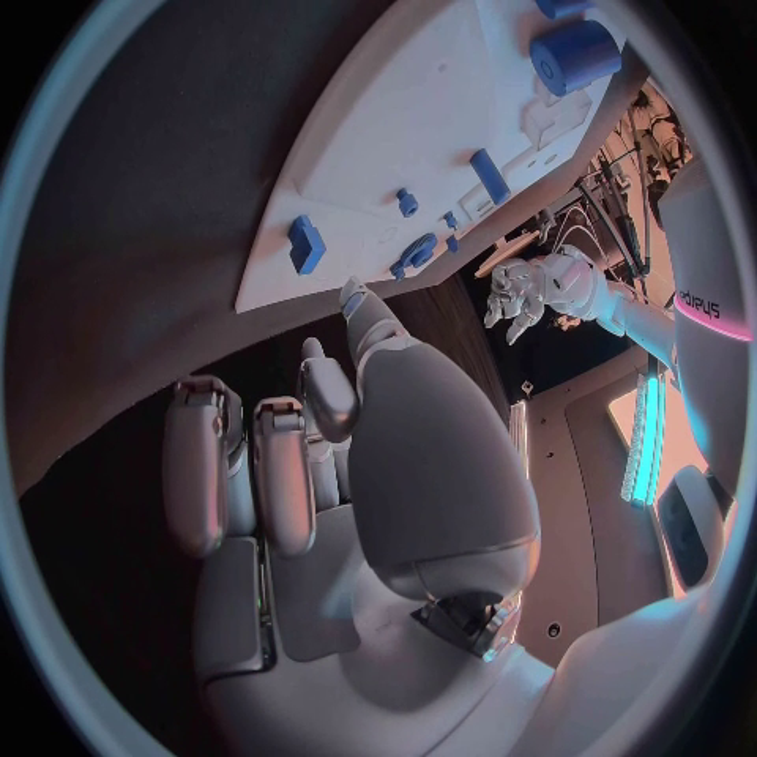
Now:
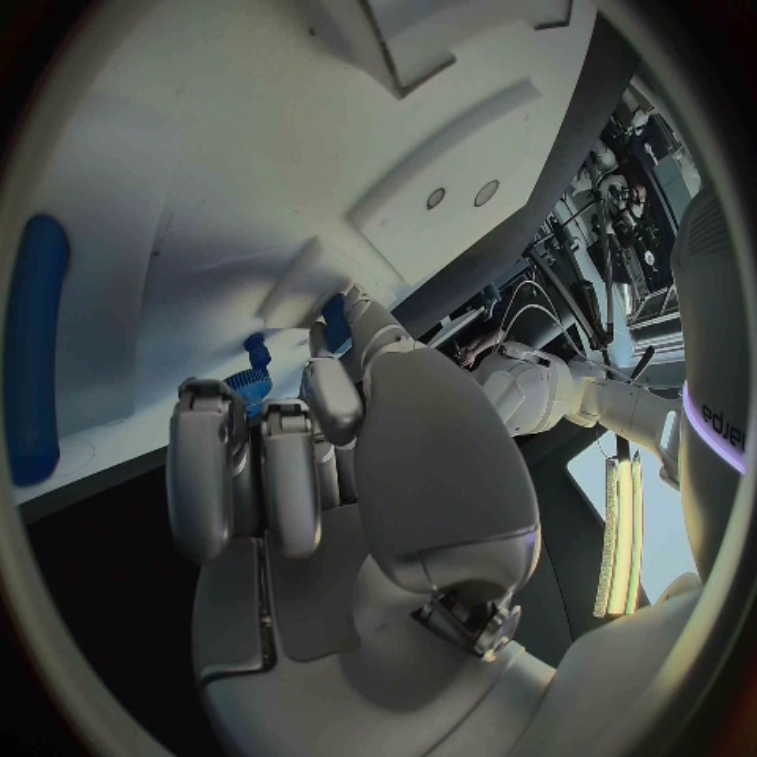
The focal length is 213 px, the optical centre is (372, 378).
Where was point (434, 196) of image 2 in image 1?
[531, 164]
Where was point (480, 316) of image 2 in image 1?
[535, 239]
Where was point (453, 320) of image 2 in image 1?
[508, 242]
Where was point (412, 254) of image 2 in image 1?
[515, 185]
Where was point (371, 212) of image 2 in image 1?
[512, 169]
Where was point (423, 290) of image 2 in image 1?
[508, 205]
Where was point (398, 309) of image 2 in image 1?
[492, 216]
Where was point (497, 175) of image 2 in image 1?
[556, 153]
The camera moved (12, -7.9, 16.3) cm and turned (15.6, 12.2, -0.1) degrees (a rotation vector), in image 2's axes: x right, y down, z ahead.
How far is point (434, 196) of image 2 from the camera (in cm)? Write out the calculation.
Match in image 1: (531, 164)
Lens distortion: too large to triangulate
Depth ≈ 9.3 cm
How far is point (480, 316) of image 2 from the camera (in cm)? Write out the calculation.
Match in image 1: (535, 239)
Lens distortion: too large to triangulate
Depth ≈ 145.0 cm
